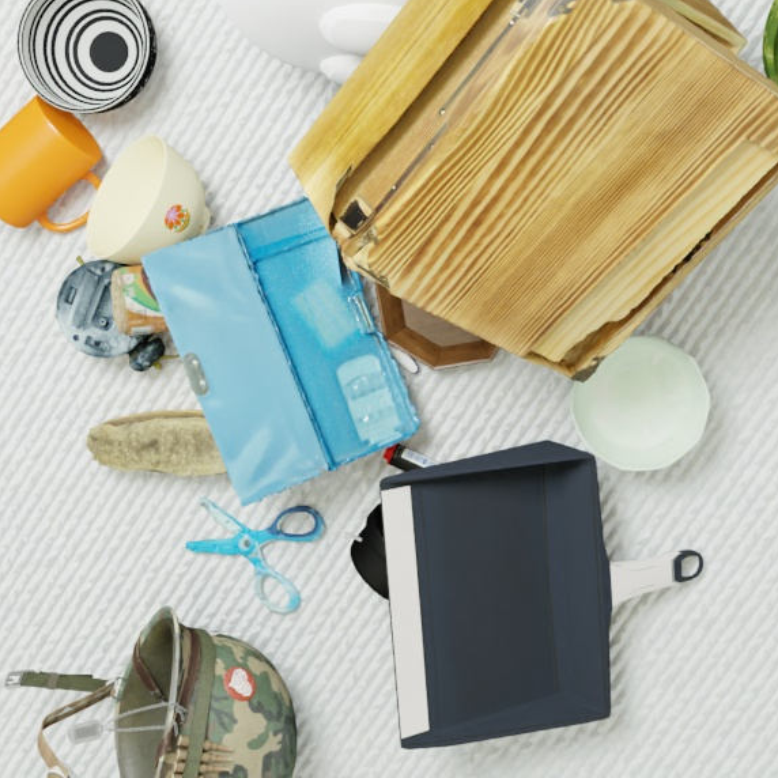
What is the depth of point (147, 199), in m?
1.065
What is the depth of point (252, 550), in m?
1.142
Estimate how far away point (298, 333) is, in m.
1.048
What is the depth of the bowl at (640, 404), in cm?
107.1
